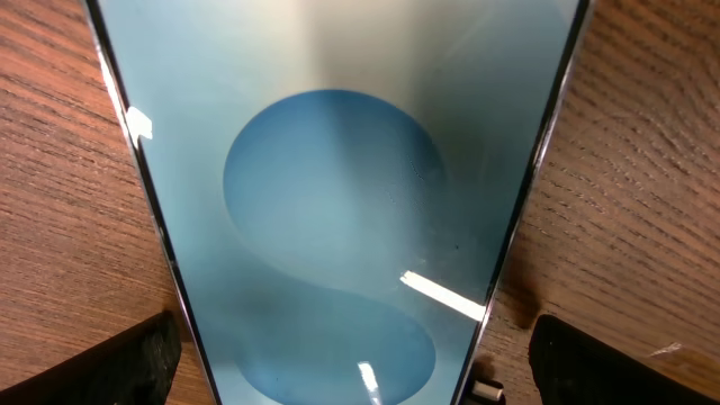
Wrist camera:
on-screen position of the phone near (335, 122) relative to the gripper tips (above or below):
above
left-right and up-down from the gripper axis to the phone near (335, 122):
0.4 cm left; 5.6 cm up
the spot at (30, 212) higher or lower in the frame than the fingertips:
higher
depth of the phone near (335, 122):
6.8 cm
